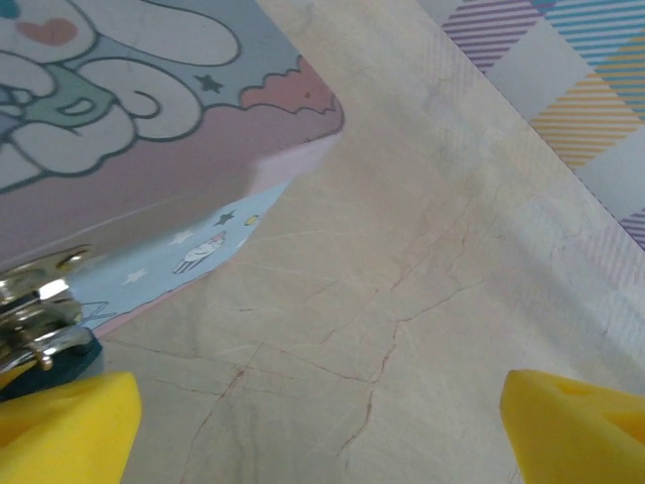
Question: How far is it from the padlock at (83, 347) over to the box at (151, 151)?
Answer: 1.7 inches

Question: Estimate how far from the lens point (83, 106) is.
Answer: 2.6 inches

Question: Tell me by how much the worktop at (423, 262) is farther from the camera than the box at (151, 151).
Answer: 6.0 inches

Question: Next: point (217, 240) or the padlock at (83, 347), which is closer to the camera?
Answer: the padlock at (83, 347)

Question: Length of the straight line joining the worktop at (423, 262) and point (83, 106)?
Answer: 7.3 inches

